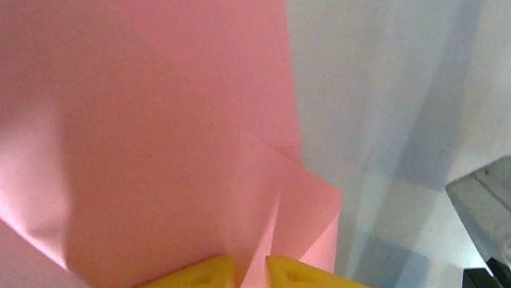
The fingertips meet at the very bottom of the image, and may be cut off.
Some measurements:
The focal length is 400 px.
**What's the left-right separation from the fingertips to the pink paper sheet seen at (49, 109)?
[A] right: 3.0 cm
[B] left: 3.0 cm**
B

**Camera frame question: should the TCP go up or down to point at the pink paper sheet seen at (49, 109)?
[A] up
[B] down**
A

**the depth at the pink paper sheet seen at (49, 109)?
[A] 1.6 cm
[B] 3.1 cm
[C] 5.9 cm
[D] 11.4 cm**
C

